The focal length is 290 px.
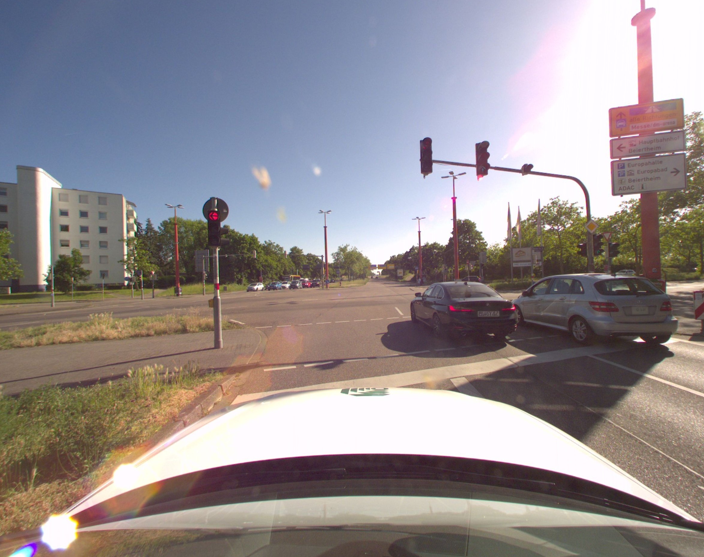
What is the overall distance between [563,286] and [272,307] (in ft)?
44.7

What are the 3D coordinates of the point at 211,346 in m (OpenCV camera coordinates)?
(-3.28, 1.58, 6.97)

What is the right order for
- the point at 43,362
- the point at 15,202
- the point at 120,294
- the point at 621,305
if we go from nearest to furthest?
the point at 621,305, the point at 43,362, the point at 120,294, the point at 15,202

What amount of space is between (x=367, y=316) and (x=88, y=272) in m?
53.8

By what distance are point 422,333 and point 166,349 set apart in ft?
21.1

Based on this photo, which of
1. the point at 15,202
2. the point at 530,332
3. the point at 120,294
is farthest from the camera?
the point at 15,202

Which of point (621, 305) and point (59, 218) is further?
point (59, 218)

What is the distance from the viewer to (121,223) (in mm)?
58517

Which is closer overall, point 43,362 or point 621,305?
point 621,305

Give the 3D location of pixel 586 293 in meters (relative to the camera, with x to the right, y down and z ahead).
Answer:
(5.30, 0.34, 6.39)

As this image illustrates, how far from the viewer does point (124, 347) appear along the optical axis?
7.40m

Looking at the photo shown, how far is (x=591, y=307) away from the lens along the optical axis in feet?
20.2

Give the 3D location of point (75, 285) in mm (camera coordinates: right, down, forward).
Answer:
(-41878, 1119, 45669)

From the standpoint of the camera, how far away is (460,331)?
250 inches

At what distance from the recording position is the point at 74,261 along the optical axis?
46.3m

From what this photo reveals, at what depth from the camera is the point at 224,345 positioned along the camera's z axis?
7.20 metres

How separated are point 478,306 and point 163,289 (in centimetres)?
6343

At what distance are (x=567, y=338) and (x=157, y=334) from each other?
11.5 metres

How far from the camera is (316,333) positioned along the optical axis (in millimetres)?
8573

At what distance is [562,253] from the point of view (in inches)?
1425

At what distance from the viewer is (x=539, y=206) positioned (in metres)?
32.8

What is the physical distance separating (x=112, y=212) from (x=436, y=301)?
232 feet

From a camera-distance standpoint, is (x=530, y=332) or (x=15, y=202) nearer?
(x=530, y=332)
